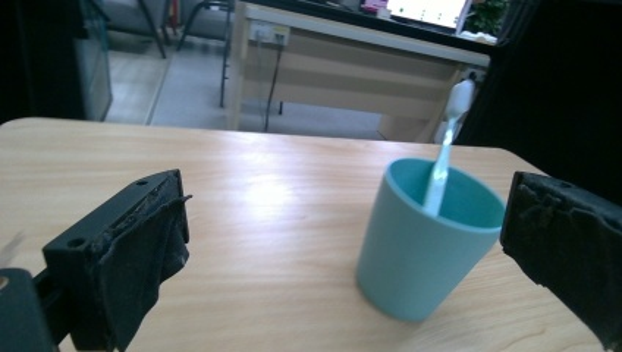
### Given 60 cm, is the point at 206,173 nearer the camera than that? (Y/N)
Y

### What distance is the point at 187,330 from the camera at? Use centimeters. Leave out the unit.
19.8

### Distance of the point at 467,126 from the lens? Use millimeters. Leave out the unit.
1439

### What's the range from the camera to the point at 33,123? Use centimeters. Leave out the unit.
35.5

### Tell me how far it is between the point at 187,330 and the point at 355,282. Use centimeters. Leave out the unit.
13.2

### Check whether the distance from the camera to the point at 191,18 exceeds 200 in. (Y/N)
N

